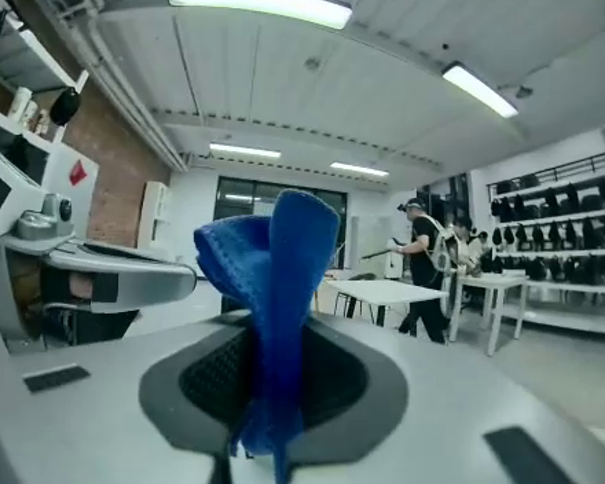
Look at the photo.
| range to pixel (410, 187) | 16.1 feet |
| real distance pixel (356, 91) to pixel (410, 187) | 11.7 feet |
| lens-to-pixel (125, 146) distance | 7.0 feet |
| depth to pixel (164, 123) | 7.9 feet |
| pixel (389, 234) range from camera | 16.4 feet |
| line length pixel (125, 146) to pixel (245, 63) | 6.9 feet |
